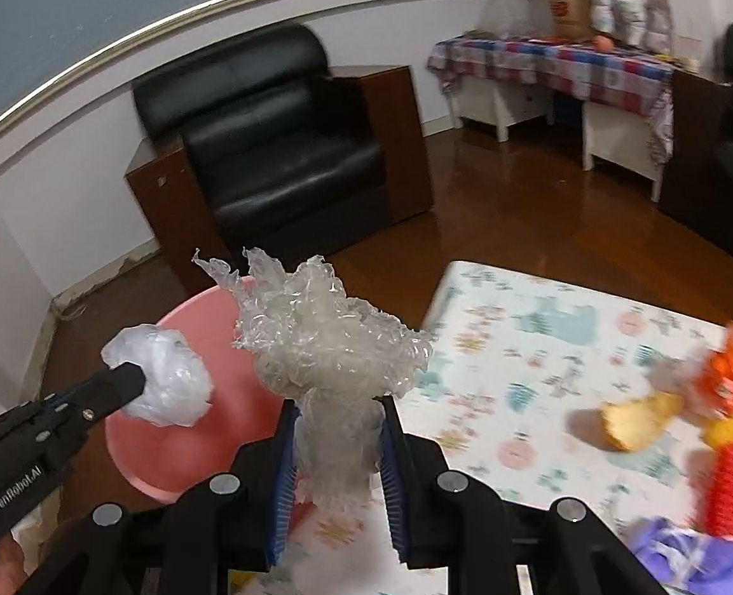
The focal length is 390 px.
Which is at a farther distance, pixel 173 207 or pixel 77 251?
pixel 77 251

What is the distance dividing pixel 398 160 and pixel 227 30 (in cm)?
95.7

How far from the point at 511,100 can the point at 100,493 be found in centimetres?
228.5

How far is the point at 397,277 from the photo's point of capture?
45.34 inches

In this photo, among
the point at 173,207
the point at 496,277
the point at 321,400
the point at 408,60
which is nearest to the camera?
the point at 321,400

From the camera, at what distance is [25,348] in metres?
1.148

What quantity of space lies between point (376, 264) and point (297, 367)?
1.110 meters

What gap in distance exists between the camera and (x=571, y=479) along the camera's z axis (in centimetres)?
19.6

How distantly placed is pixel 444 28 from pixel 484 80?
0.418 metres

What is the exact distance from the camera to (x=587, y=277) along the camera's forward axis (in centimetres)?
99.4

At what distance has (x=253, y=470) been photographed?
0.083m

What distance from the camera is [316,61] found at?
1379 millimetres

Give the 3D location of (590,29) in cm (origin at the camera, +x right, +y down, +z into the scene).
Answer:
(98.2, -115.5, 118.0)

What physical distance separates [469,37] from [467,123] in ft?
1.728

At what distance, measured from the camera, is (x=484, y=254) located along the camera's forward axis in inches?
45.60

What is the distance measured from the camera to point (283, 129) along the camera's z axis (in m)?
1.369

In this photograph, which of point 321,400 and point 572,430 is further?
point 572,430

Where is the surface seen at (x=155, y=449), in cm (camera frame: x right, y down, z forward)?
(-18.2, 13.2, 28.6)

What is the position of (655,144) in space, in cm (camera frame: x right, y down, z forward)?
(100.1, -53.2, 100.0)

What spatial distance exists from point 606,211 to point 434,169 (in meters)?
0.783

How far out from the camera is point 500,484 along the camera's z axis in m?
0.207

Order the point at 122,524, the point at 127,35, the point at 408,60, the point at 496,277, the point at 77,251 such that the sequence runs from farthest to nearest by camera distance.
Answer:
the point at 408,60, the point at 77,251, the point at 127,35, the point at 496,277, the point at 122,524

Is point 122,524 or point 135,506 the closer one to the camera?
point 122,524
